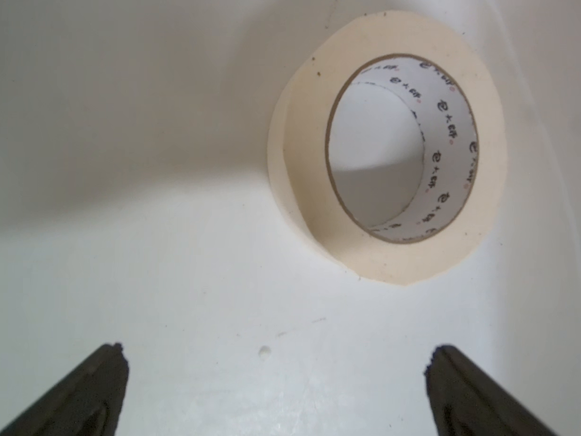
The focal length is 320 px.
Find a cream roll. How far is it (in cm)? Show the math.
Pixel: (391, 263)
Opposite edges: (307, 60), (483, 237)
Size in pixels = sqrt((483 - 307)^2 + (237 - 60)^2) = 250 px
Real size: about 11.6 cm
Depth = focal length * real size / size in pixels = 320 * 11.6 / 250 = 14.8 cm
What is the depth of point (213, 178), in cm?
15.7
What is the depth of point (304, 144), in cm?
13.3
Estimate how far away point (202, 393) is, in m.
0.158
